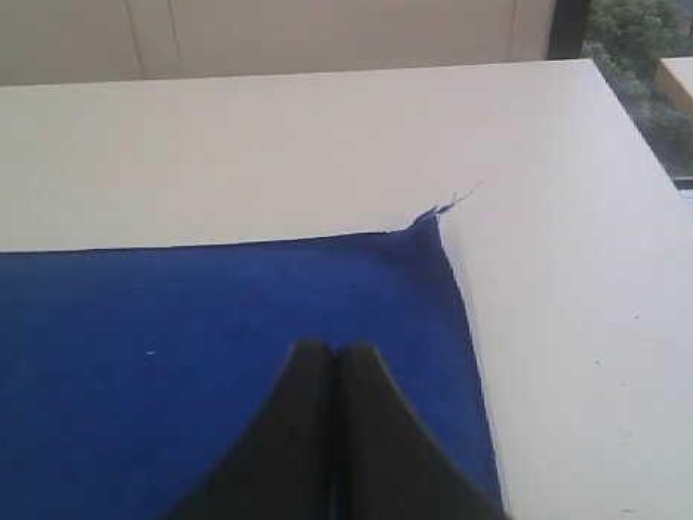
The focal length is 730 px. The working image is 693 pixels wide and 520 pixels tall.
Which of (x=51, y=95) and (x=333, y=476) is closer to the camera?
(x=333, y=476)

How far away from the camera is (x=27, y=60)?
1.081 m

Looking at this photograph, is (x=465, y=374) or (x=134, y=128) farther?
(x=134, y=128)

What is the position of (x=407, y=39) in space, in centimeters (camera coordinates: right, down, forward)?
(9.7, -34.8, 113.1)

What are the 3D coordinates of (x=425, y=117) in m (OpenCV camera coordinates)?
(0.074, -0.132, 0.672)

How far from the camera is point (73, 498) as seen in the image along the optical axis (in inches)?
15.67

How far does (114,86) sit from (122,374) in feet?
1.265

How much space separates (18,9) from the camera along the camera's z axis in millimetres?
1028

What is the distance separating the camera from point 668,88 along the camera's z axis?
0.774 m

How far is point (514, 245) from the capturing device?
53.9 cm

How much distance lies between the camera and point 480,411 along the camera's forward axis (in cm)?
43.2

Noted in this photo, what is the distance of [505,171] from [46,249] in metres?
0.369

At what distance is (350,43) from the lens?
1.126 meters

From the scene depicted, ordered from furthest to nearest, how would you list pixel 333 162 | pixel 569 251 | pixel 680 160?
pixel 680 160 > pixel 333 162 > pixel 569 251

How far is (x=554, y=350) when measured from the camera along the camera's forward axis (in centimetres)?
46.4

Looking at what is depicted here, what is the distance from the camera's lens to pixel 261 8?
107.0cm

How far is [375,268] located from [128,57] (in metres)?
0.744

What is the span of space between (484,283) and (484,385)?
0.088 m

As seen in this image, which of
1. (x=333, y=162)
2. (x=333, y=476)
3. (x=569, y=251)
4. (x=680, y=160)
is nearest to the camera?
(x=333, y=476)

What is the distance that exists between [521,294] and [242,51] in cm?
75.8

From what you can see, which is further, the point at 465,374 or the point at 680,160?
the point at 680,160

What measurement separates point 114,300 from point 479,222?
0.272 m

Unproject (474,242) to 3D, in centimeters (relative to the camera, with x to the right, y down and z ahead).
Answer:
(9.4, -1.3, 54.1)
